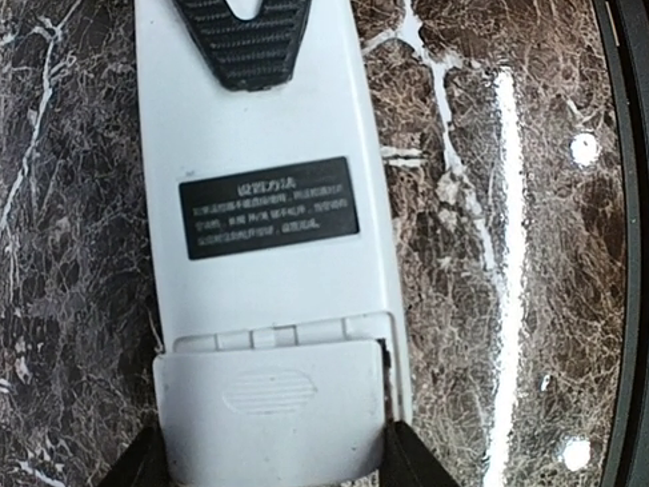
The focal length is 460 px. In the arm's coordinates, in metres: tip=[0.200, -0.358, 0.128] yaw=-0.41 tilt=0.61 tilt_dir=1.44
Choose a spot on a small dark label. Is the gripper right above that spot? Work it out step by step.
Small dark label: pixel (296, 203)
Where the gripper would land: (277, 447)
Gap right in the image ≈ 0.005 m
Gap up in the image ≈ 0.053 m
Image right, in the arm's axes = (cos(yaw), sin(yaw)) = (cos(-0.41), sin(-0.41)) = (0.917, -0.399)
Image up, in the arm's axes = (-sin(yaw), cos(yaw)) = (0.399, 0.917)
Move = gap right · image right + gap up · image up = 0.005 · (0.917, -0.399) + 0.053 · (0.399, 0.917) = (0.026, 0.047) m
New position = tip + move = (0.200, -0.358) + (0.026, 0.047) = (0.226, -0.311) m
Length of the move = √(0.026² + 0.047²) = 0.054 m
Lined up (within 0.02 m)? 0.054 ≥ 0.02, so no
